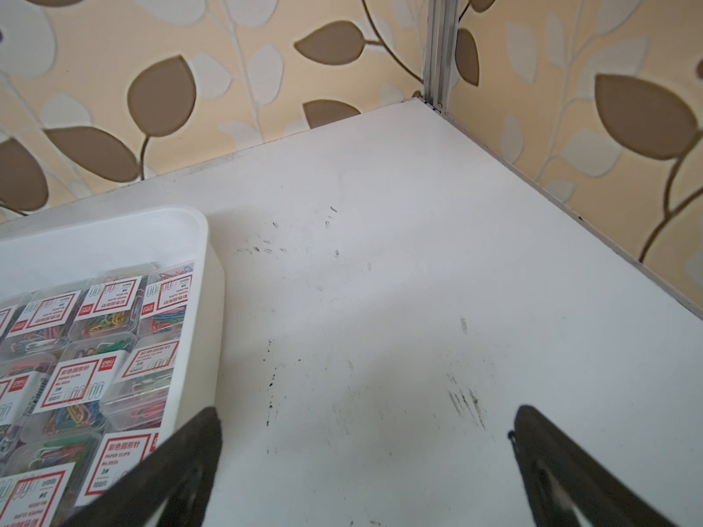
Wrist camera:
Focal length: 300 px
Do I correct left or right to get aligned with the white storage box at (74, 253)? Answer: left
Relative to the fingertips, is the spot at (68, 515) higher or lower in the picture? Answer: lower
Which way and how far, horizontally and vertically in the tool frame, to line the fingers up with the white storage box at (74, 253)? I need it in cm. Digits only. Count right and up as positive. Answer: -27.3, -3.1
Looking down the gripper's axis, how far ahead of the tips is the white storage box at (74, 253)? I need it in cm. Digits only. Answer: 18.3
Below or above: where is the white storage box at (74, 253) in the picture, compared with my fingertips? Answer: above
